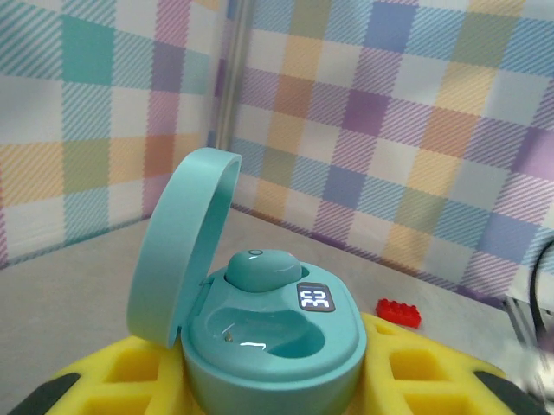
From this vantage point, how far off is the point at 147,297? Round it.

6 centimetres from the camera.

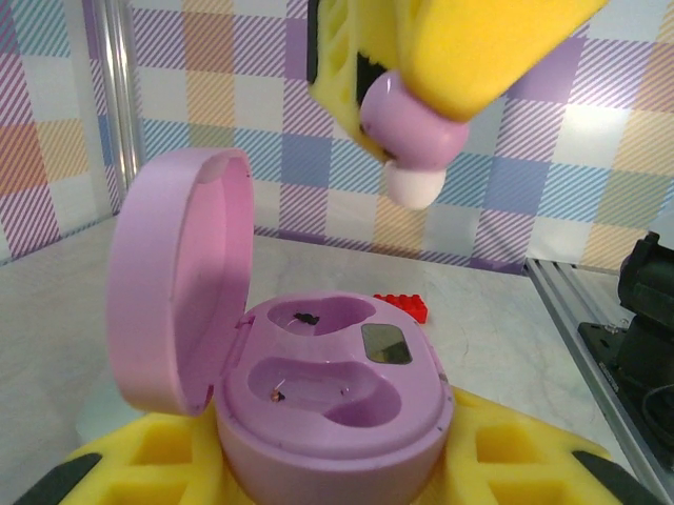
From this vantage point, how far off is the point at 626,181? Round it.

63 centimetres from the camera.

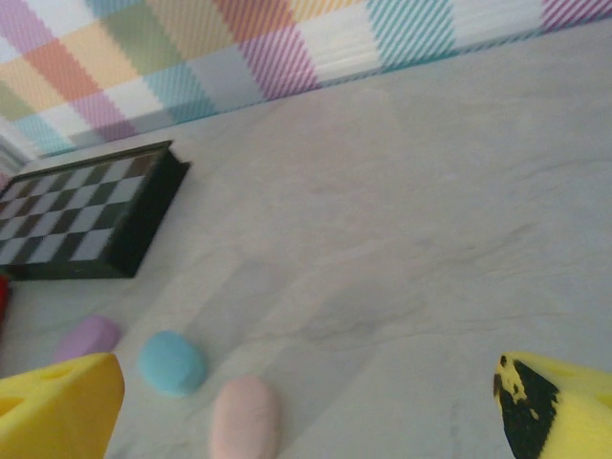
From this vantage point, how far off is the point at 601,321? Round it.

22 centimetres from the camera.

